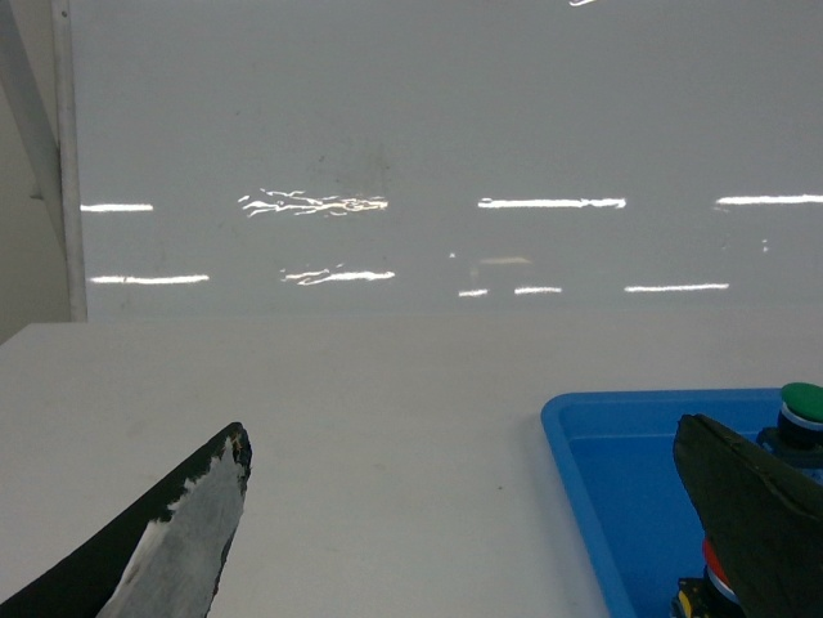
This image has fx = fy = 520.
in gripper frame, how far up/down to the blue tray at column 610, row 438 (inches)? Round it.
The up/down offset of the blue tray at column 610, row 438 from the tool axis, in the end effector's frame, is 9 inches down.
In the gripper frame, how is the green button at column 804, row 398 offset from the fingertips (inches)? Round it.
The gripper should go 10 inches right, 6 inches down and 7 inches forward.
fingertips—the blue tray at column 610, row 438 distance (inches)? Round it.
I'd put it at 14 inches.
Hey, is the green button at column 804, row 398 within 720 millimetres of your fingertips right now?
yes
